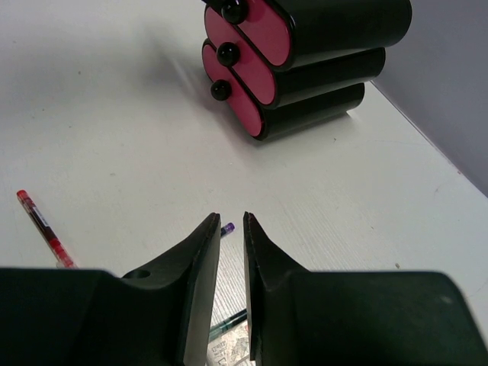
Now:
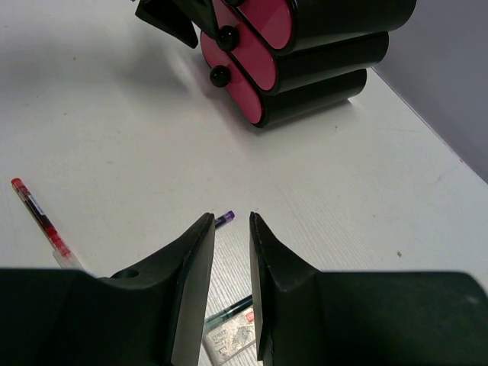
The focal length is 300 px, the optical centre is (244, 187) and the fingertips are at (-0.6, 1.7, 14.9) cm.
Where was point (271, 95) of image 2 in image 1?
[271, 109]
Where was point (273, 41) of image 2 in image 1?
[272, 58]
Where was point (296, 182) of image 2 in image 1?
[296, 194]
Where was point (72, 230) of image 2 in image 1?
[75, 241]
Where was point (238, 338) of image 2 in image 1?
[237, 350]
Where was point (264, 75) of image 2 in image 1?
[263, 90]
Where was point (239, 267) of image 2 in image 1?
[239, 278]
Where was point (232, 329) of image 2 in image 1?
[231, 341]
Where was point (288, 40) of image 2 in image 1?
[287, 56]
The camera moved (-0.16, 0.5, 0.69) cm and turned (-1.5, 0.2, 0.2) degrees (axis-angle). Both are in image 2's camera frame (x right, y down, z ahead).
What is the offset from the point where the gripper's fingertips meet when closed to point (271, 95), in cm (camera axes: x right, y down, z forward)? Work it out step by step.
Same point in image 1: (271, 109)
Lens distortion: small
Corrected for the turn = (271, 109) rotated by (1.5, -0.2, -0.2) degrees = (270, 100)
Shift in y = 100 - 95 = 5 px, too small to triangulate
Depth by eye: about 37.2 cm
Right of the camera = (x - centre x) * depth / focal length = (271 - 244) * 37.2 / 300 = 3.3 cm
Down from the camera = (y - centre y) * depth / focal length = (95 - 187) * 37.2 / 300 = -11.4 cm
Offset = (right, down, depth) - fingertips = (3.3, -11.4, 37.2) - (-0.6, 1.7, 14.9) = (3.9, -13.1, 22.3) cm
If I closed now, would that point be between the fingertips? no
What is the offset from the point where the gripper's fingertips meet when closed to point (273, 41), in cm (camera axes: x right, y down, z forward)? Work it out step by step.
Same point in image 1: (272, 58)
Lens distortion: small
Corrected for the turn = (272, 58) rotated by (1.5, -0.2, -0.2) degrees = (271, 49)
Shift in y = 49 - 41 = 8 px, too small to triangulate
Depth by eye: about 32.2 cm
Right of the camera: about 3.2 cm
Down from the camera: about -15.8 cm
Offset = (right, down, depth) - fingertips = (3.2, -15.8, 32.2) - (-0.6, 1.7, 14.9) = (3.8, -17.5, 17.3) cm
If I closed now, would that point be between the fingertips? no
